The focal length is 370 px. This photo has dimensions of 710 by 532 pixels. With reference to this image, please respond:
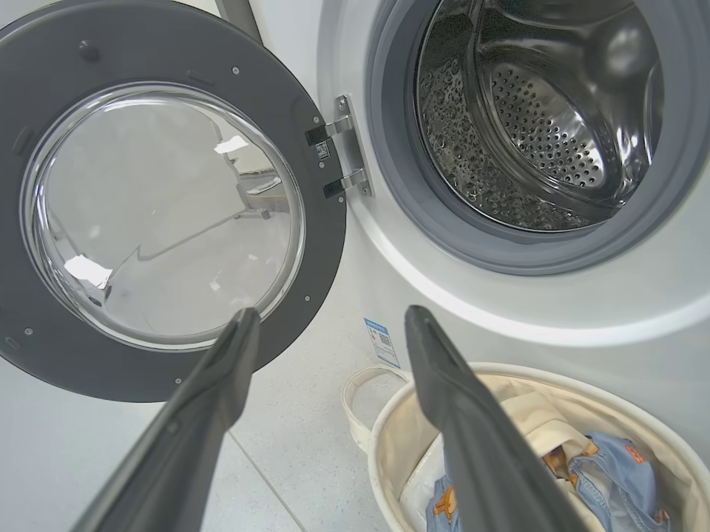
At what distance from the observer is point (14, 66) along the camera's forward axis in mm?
294

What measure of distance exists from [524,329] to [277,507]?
1.552 ft

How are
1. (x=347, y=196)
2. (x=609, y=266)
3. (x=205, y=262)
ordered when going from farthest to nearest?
(x=347, y=196)
(x=205, y=262)
(x=609, y=266)

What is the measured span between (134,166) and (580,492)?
529 millimetres

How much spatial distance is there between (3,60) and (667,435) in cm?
67.8

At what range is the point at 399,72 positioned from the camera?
43.1 centimetres

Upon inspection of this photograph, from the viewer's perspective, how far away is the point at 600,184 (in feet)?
2.010

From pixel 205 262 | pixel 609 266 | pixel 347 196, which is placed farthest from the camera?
pixel 347 196

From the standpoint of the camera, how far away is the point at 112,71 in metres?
0.332

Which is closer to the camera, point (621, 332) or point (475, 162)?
point (621, 332)

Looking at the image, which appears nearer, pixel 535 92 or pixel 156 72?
pixel 156 72

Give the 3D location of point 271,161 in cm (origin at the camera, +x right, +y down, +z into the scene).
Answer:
(-10.2, -12.6, 43.3)

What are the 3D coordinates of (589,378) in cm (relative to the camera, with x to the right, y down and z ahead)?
(25.3, 12.2, 40.5)

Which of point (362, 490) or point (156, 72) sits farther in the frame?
point (362, 490)

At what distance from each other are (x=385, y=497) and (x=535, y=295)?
271mm

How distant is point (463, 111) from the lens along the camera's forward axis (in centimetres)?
64.3

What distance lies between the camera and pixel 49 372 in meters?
0.356

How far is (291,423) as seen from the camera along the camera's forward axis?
735mm

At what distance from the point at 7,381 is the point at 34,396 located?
0.293 meters

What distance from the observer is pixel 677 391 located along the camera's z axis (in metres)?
0.338

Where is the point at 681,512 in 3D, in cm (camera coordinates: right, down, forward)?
(27.6, 20.8, 30.6)

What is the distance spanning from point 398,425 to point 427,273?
21.5 cm

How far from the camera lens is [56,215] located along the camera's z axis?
1.107 feet
